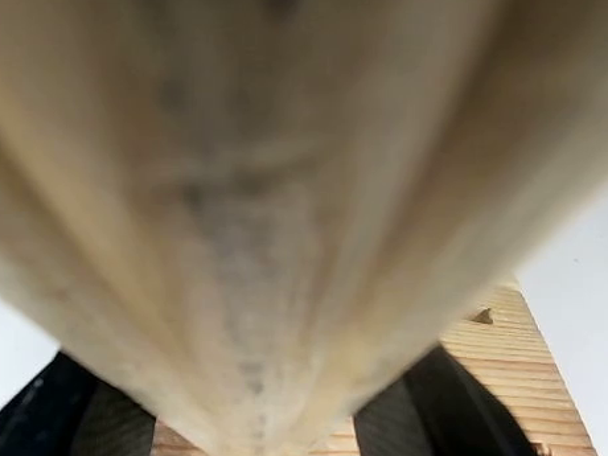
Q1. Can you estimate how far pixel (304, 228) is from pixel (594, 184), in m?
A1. 0.039 m

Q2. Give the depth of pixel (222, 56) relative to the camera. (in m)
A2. 0.038 m

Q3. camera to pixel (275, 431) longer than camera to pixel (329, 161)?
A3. yep

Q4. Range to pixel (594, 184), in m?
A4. 0.056 m

